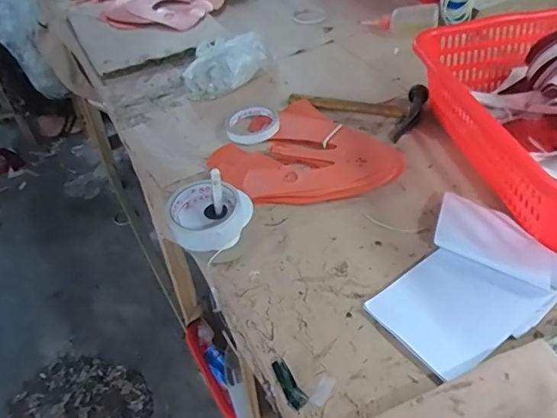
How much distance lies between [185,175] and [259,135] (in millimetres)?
143

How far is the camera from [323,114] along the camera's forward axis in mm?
847

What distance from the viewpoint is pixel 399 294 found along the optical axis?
56.3 cm

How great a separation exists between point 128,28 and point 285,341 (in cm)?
83.5

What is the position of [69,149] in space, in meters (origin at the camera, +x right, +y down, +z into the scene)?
(-0.793, -0.225, 1.857)

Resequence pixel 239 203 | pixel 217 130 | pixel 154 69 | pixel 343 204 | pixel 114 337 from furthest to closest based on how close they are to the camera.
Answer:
pixel 114 337 > pixel 154 69 > pixel 217 130 > pixel 343 204 > pixel 239 203

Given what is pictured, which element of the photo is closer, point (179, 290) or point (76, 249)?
point (179, 290)

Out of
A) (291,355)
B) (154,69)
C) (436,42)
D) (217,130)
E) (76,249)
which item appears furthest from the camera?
(76,249)

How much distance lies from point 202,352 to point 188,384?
0.297 m

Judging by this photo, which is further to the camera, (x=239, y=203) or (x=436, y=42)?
(x=436, y=42)

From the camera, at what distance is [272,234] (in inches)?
25.47

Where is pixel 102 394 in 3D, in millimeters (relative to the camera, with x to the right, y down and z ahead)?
(-440, 465, 1222)

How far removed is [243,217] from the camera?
23.05 inches

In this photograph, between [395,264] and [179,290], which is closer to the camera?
[395,264]

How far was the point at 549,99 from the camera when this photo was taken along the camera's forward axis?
0.679 meters

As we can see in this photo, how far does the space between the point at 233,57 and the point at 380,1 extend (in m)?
0.482

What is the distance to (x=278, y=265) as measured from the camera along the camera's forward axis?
612 mm

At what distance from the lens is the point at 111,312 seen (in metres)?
1.421

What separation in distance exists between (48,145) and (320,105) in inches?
56.15

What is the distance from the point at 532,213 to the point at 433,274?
13.8 cm

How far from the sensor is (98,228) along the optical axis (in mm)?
1635

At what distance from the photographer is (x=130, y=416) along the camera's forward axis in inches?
46.73

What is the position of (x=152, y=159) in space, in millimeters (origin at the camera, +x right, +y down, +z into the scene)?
(-189, -74, 732)
